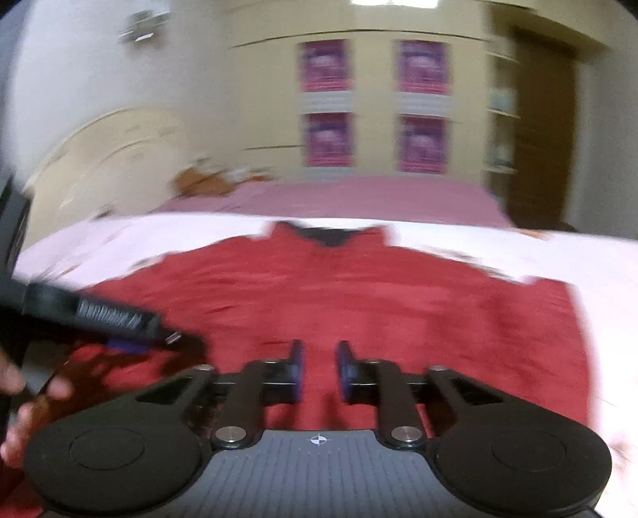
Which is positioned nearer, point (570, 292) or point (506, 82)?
point (570, 292)

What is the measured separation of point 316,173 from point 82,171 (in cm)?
176.2

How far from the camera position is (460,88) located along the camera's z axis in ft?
5.818

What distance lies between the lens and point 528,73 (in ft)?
5.842

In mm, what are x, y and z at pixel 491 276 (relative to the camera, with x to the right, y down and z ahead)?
(181, 16, 280)

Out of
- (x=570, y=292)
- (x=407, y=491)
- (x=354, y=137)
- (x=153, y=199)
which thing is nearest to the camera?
(x=407, y=491)

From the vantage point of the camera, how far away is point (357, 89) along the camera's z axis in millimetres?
1995

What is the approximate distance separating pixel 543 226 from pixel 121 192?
3.464 meters

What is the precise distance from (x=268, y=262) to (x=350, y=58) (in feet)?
7.120

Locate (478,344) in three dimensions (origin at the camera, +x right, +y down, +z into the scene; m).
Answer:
(0.123, 0.064, 0.201)

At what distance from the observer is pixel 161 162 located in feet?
5.054

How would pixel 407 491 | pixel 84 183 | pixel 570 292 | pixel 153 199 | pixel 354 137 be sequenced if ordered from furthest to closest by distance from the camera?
pixel 354 137
pixel 153 199
pixel 84 183
pixel 570 292
pixel 407 491

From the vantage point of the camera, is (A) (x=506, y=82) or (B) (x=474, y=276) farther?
(A) (x=506, y=82)

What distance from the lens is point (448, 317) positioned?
0.230 metres

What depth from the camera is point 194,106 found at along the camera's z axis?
173.5 cm

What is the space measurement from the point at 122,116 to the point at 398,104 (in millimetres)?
1823

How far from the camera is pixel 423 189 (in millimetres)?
1427

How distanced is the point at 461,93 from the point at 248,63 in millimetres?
1667

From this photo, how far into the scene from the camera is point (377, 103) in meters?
2.009

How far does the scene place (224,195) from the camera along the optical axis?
1663mm

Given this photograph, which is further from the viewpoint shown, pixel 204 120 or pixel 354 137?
pixel 354 137

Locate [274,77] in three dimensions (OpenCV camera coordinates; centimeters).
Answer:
(-36.0, -145.4, 207.4)

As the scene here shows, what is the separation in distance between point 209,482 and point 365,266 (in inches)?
10.93
